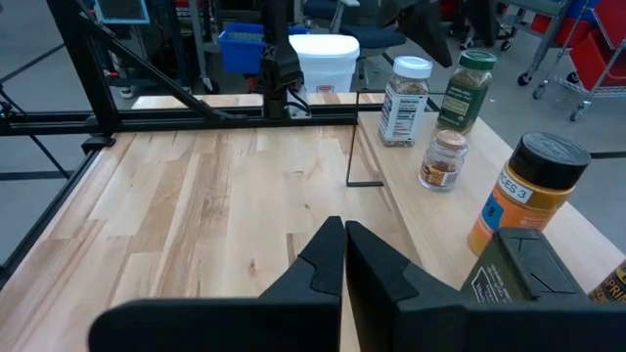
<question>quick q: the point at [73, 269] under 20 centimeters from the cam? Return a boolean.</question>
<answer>False</answer>
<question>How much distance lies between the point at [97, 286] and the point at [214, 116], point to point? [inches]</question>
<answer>16.6 inches or so.</answer>
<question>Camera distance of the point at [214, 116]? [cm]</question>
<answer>Around 71.7 centimeters.</answer>
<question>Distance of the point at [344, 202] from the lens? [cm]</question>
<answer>55.4 centimeters or so.</answer>
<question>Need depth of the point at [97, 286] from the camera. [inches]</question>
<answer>Roughly 16.1 inches from the viewpoint.</answer>
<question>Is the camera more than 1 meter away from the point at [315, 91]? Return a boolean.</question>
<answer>True</answer>
